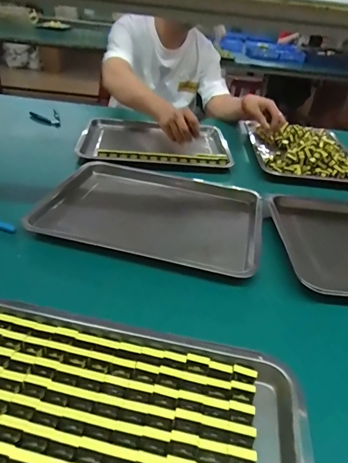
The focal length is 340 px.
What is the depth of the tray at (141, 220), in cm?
66.4
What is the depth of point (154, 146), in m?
0.952
